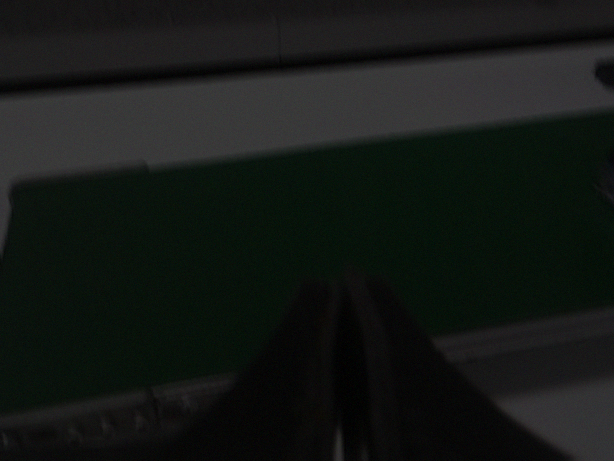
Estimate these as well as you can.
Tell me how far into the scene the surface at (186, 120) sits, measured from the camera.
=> 21.8 inches
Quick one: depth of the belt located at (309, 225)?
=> 15.1 inches
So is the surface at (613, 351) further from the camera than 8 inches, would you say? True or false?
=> true
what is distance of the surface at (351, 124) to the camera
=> 21.6 inches
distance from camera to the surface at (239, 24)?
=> 22.0 inches
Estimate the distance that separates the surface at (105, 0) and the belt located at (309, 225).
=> 10.8 inches
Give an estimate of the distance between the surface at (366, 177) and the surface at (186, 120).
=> 8.1 inches
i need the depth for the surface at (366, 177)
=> 16.1 inches
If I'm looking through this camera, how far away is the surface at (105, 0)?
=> 20.5 inches
